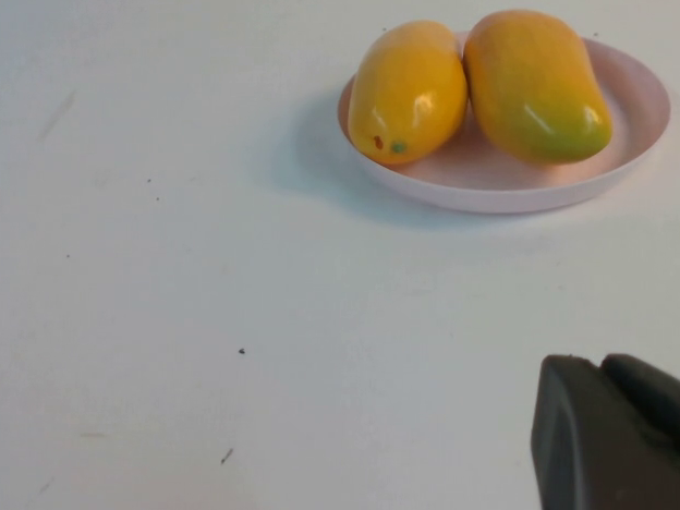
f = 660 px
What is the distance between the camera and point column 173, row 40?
54.5 centimeters, roughly.
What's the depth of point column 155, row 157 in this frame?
Around 40.9 centimeters.
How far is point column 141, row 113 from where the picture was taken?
45.5 centimeters, roughly.
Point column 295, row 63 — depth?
That's 49.4 centimeters.
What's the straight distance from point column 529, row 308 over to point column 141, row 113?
That's roughly 29.9 centimeters.
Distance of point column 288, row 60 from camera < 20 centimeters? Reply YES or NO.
NO
